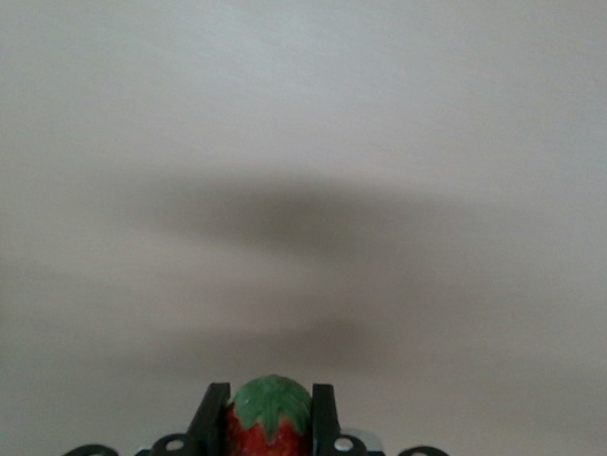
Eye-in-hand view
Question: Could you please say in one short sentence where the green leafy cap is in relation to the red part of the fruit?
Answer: The green leafy cap is on top of the red part.

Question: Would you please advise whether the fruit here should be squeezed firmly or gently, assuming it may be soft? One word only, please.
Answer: Gently

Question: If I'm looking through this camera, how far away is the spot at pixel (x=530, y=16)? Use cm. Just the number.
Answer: 21.1

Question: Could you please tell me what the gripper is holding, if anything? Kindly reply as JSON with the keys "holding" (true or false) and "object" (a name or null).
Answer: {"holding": true, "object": "strawberry"}

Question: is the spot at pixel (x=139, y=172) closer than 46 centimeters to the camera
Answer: yes

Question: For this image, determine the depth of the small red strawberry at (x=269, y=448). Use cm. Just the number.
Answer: 12.9

